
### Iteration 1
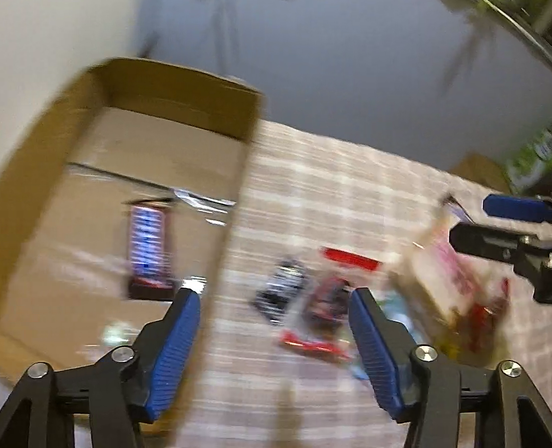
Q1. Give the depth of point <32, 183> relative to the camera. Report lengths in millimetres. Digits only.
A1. 183

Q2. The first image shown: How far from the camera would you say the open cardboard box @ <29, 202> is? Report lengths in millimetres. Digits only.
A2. 183


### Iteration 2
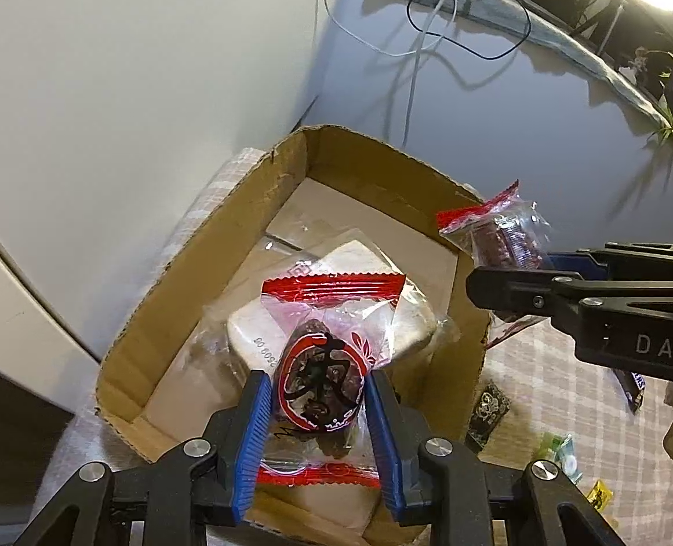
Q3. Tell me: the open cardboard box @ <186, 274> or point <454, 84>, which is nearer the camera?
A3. open cardboard box @ <186, 274>

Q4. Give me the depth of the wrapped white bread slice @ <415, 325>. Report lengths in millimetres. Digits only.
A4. 197

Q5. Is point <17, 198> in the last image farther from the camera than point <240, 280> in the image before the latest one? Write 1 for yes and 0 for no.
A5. 0

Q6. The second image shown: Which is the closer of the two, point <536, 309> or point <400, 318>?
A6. point <536, 309>


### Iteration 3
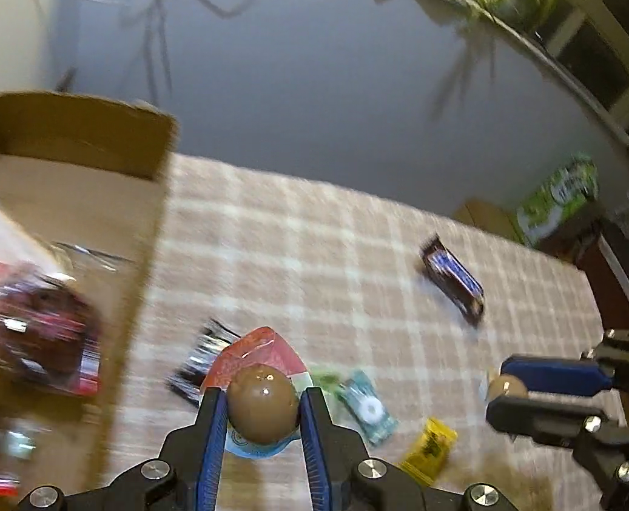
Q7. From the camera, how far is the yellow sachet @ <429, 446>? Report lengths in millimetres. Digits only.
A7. 222


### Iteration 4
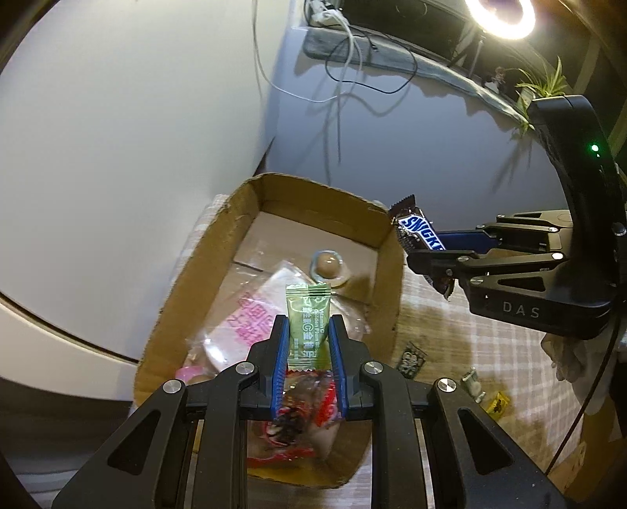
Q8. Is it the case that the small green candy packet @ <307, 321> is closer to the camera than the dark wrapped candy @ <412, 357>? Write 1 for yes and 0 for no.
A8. 1

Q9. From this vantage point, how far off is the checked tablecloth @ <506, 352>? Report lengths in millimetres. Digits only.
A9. 237

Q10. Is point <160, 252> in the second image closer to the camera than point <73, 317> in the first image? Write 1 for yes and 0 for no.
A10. 0

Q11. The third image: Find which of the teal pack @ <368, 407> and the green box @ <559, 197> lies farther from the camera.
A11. green box

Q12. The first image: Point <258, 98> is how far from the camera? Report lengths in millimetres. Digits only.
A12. 240

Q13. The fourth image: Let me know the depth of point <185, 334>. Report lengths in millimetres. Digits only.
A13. 184

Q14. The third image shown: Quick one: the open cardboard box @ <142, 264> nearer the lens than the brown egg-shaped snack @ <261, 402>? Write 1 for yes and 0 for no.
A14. 0

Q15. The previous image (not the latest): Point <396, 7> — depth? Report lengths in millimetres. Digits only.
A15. 530

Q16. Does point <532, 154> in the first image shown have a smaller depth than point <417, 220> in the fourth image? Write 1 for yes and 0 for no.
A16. 0

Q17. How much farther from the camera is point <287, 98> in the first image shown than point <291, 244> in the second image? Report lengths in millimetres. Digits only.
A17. 462

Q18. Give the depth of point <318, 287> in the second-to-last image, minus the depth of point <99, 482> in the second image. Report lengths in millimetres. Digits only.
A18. 211

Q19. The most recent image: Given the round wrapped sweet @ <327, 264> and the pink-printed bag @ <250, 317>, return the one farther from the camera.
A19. round wrapped sweet

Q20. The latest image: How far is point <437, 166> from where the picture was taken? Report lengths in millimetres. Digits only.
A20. 590

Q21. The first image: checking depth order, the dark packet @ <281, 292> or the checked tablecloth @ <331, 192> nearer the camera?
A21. dark packet

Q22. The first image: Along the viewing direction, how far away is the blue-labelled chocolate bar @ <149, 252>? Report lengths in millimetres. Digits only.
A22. 198

